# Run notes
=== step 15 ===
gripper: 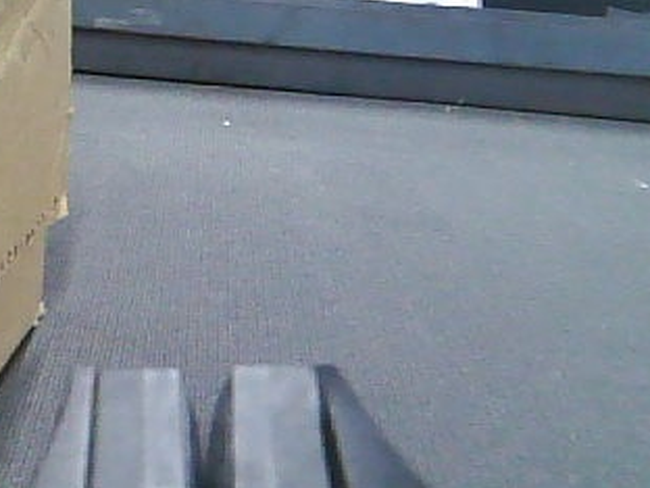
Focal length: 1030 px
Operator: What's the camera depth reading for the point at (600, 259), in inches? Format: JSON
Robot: {"answer_in": 24.9}
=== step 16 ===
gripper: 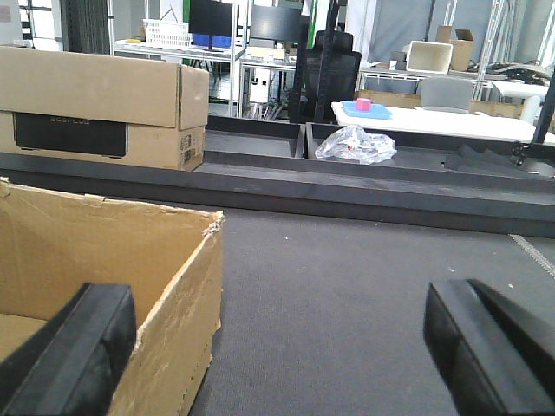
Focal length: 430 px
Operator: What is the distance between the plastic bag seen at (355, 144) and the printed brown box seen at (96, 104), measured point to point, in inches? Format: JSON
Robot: {"answer_in": 39.9}
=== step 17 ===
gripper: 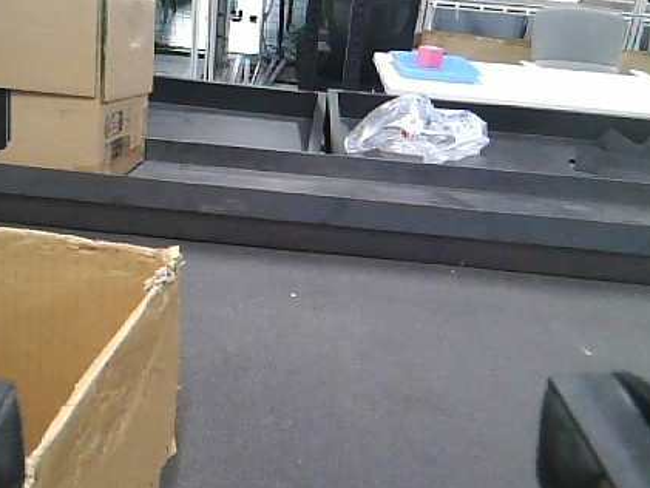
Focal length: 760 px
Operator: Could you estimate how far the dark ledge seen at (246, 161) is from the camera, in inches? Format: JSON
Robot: {"answer_in": 45.9}
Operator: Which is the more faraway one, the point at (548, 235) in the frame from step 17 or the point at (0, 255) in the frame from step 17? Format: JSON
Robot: {"answer": "point at (548, 235) in the frame from step 17"}
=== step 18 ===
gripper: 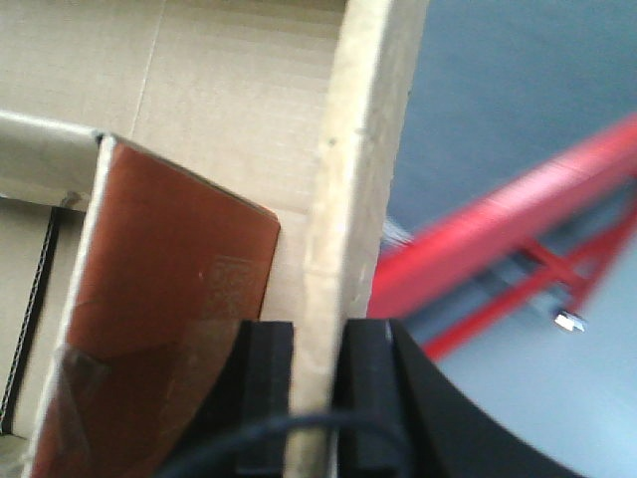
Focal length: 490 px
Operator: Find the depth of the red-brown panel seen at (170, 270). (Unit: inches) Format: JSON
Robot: {"answer_in": 4.9}
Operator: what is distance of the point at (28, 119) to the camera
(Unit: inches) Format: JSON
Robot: {"answer_in": 4.8}
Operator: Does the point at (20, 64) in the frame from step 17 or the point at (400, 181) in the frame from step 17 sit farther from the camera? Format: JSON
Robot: {"answer": "point at (400, 181) in the frame from step 17"}
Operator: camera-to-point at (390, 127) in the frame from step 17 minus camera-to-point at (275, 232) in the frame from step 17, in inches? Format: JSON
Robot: {"answer_in": 29.0}
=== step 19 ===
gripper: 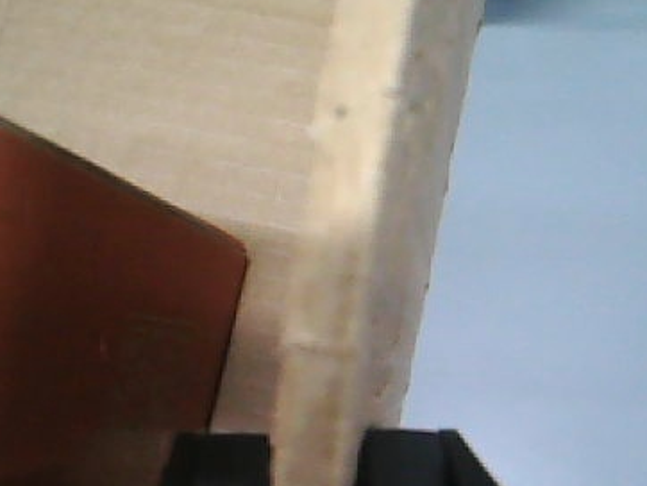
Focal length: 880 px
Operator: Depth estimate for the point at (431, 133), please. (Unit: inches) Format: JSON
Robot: {"answer_in": 5.1}
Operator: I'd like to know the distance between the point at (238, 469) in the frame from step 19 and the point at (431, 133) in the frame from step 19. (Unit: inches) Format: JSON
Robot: {"answer_in": 2.3}
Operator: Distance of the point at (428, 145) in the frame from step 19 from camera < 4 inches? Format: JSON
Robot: {"answer": false}
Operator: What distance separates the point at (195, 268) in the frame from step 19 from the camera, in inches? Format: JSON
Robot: {"answer_in": 7.6}
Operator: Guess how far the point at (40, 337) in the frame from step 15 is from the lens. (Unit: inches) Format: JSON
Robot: {"answer_in": 18.2}
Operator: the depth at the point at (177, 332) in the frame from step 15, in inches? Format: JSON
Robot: {"answer_in": 19.0}
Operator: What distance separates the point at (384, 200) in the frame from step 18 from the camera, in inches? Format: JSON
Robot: {"answer_in": 6.6}
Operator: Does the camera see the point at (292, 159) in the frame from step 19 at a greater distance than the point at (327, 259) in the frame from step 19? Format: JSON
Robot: {"answer": true}
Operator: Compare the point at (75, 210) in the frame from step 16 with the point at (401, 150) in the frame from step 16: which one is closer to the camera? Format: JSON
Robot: {"answer": "point at (75, 210) in the frame from step 16"}
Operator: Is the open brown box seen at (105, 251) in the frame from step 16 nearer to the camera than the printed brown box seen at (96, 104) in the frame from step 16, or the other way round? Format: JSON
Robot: {"answer": "open brown box"}
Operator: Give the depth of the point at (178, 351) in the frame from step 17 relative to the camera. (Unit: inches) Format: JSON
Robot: {"answer_in": 18.8}
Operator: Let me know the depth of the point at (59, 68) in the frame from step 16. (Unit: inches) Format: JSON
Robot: {"answer_in": 34.3}
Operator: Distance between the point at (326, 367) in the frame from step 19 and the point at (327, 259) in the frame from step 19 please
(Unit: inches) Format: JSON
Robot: {"answer_in": 0.4}
